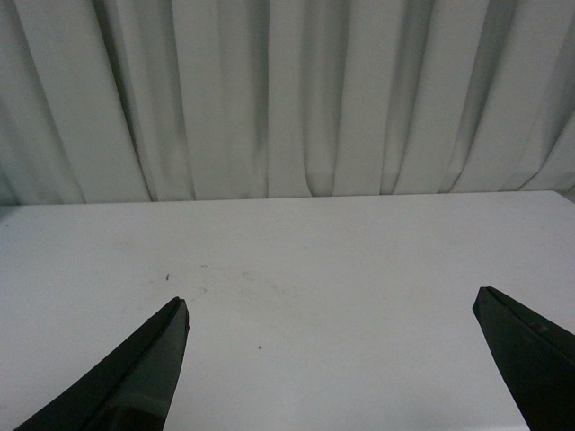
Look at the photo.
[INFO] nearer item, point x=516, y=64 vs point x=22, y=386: point x=22, y=386
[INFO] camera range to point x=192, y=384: 14 in
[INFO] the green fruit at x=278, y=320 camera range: no green fruit in view
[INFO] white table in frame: 1
